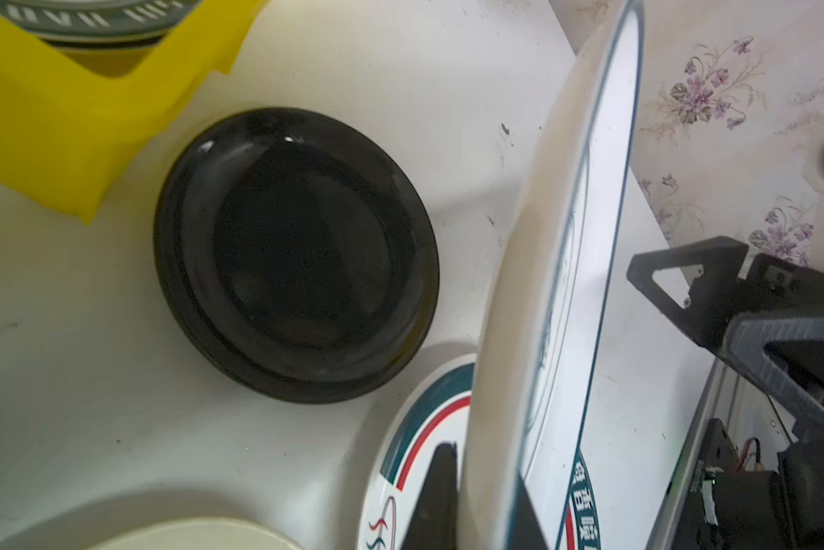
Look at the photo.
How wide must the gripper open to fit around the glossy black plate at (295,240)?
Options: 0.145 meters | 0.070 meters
0.145 meters
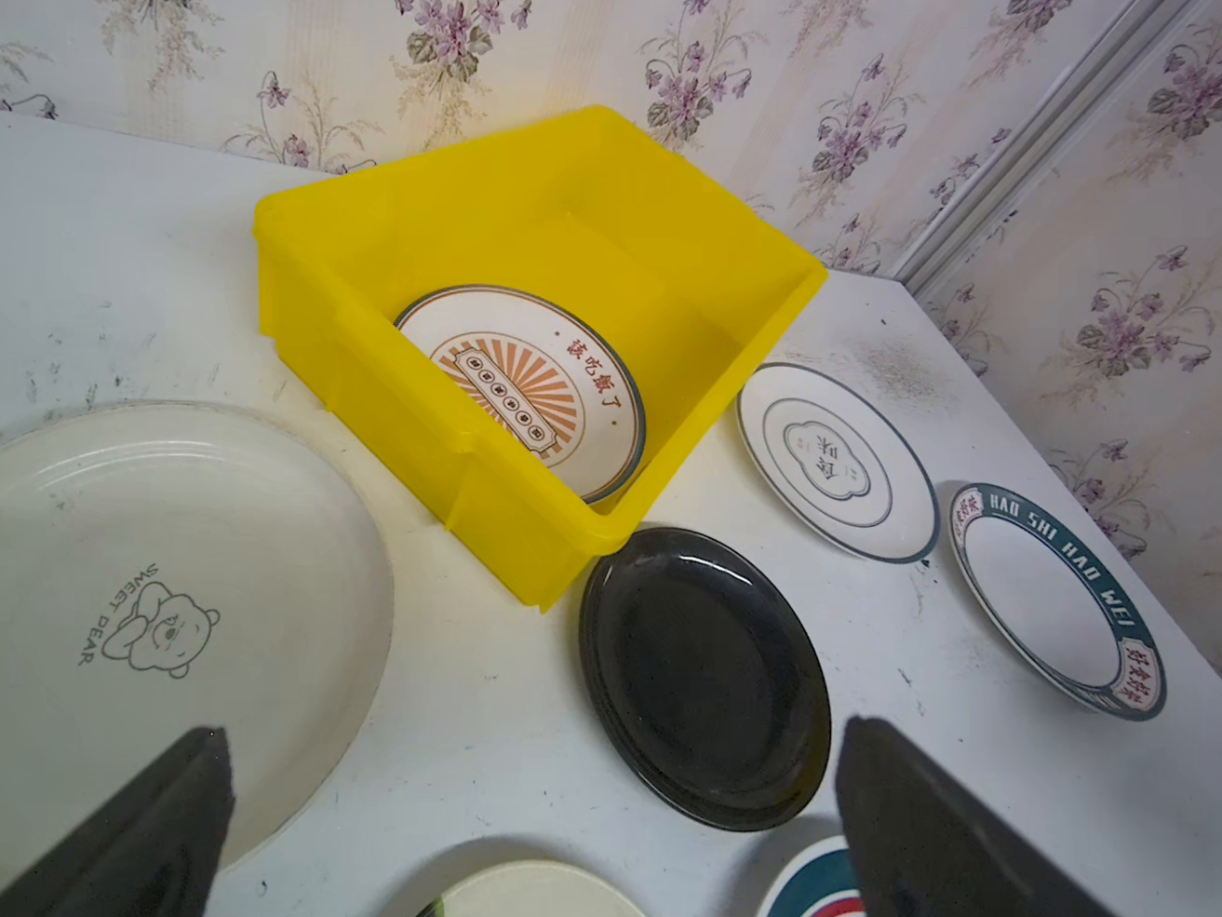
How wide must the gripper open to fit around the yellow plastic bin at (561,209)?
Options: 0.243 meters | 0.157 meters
0.243 meters
